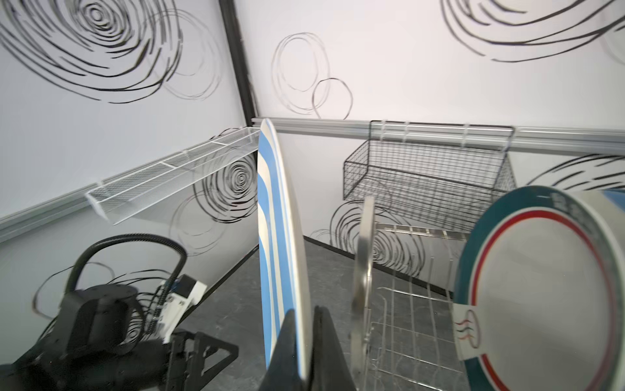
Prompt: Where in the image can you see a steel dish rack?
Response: [365, 253]

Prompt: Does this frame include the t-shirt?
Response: No.

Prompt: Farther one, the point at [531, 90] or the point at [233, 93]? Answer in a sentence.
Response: Of the two, the point at [531, 90] and the point at [233, 93], the farther is the point at [233, 93].

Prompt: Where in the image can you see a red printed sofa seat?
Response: This photo doesn't show any red printed sofa seat.

